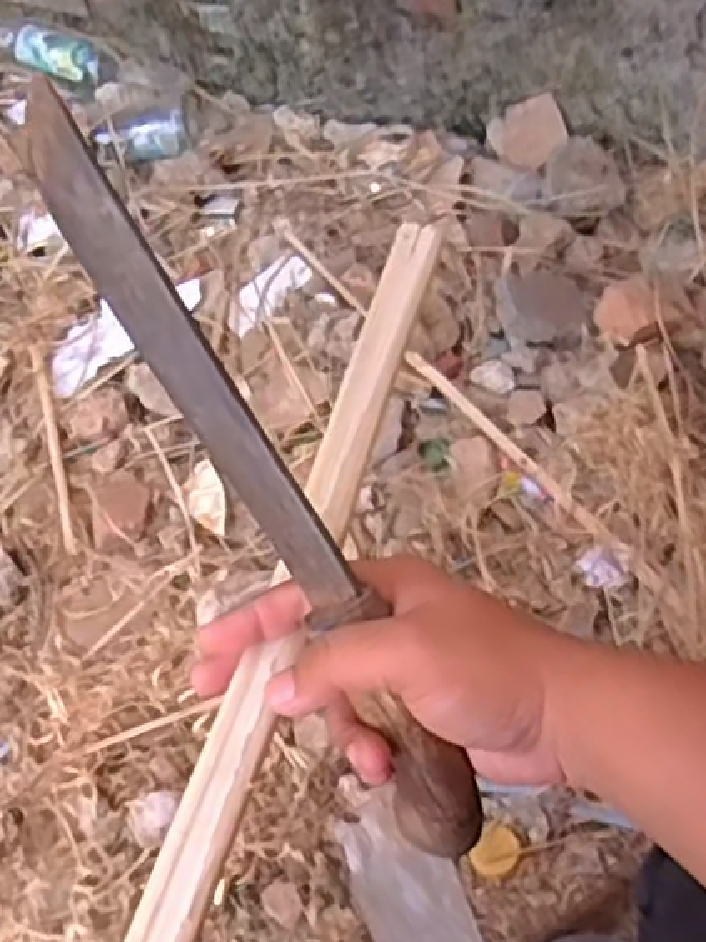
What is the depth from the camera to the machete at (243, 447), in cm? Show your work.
Edge pixels: (32, 83), (469, 850)
Actual span parallel to the image plane ≈ 33.6 cm
Span in the image = sqrt((469 - 32)^2 + (850 - 83)^2) = 883 px
Focal length ≈ 1020 px
Distance = focal length * actual span / span in the image = 1020 * 33.6 / 883 = 38.8 cm
